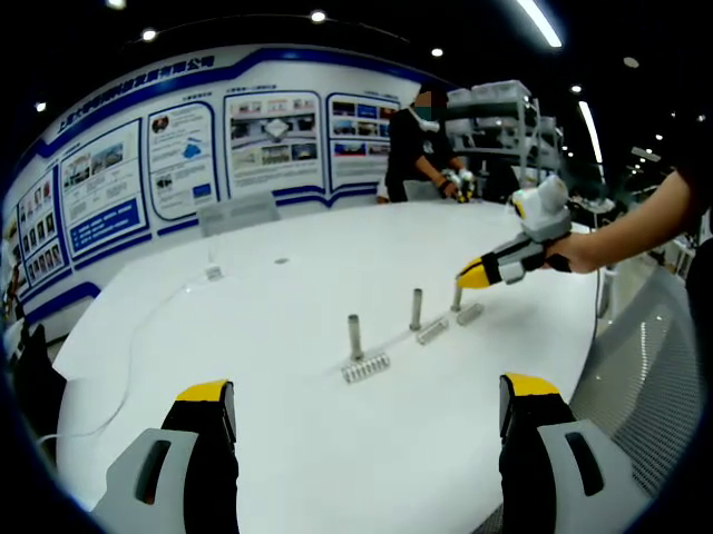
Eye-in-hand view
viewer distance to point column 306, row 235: 77.1 cm
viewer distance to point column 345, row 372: 23.0 cm
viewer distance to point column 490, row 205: 137.4 cm
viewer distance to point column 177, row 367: 22.4 cm
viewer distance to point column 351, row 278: 45.5 cm
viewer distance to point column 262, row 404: 19.7 cm
